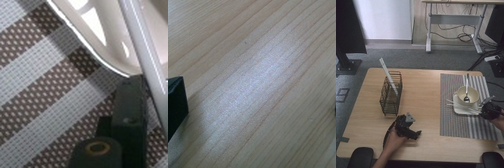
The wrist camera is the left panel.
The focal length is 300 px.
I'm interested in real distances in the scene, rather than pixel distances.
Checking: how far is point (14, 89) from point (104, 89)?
roughly 3.5 cm
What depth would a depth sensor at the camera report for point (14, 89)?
roughly 12.2 cm
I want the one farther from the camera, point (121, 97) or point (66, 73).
point (66, 73)
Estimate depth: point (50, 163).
roughly 12.0 cm
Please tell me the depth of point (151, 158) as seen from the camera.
roughly 12.2 cm
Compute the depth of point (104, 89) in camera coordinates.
roughly 12.4 cm
